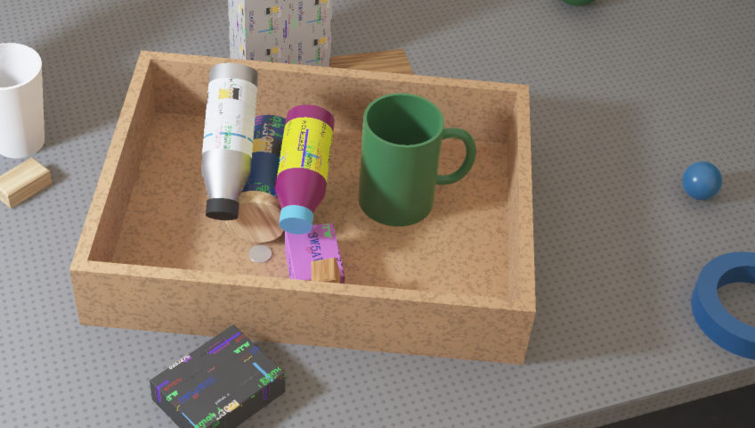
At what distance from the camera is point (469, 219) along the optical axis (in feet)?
3.91

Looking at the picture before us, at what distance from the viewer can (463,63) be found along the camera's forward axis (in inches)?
53.78

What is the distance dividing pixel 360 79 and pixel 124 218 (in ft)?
0.90

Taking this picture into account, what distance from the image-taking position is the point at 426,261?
1.15 m

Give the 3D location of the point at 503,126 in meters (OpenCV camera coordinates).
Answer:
(0.132, -0.092, 1.256)

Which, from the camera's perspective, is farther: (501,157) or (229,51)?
(229,51)

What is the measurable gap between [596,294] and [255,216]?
1.087 ft

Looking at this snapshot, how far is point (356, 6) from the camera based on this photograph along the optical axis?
142.8 centimetres

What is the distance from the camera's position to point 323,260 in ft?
3.51

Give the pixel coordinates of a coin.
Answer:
(260,254)

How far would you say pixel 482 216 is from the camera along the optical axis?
1197 millimetres

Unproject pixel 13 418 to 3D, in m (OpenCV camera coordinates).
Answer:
(-0.305, 0.172, 1.006)

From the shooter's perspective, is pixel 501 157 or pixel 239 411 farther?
pixel 501 157

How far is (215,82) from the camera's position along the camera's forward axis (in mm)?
1116

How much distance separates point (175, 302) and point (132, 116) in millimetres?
216

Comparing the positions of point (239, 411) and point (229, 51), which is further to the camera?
point (229, 51)

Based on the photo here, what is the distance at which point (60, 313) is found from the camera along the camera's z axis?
1085 millimetres

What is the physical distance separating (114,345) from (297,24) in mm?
405
